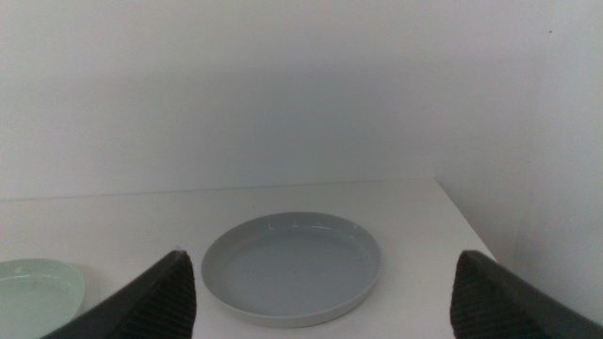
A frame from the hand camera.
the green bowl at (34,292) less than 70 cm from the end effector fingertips Yes
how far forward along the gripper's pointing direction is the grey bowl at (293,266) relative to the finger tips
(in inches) The grey bowl at (293,266): 11.6 in.
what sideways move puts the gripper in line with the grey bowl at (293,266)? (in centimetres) 1.7 cm left, approximately.
